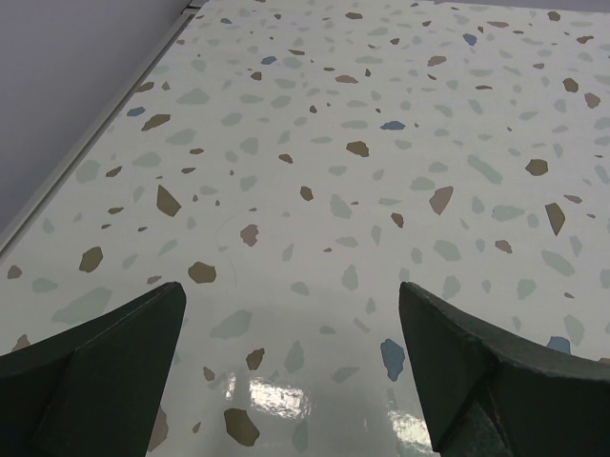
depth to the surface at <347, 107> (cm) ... 31.2
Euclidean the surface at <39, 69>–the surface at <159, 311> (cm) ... 29.6
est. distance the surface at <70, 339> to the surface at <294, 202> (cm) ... 18.1
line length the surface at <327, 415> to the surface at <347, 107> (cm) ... 23.6
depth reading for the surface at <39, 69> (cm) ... 30.2
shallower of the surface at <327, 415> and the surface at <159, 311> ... surface at <159, 311>
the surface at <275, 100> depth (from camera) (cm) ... 32.0
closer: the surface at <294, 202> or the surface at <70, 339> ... surface at <70, 339>
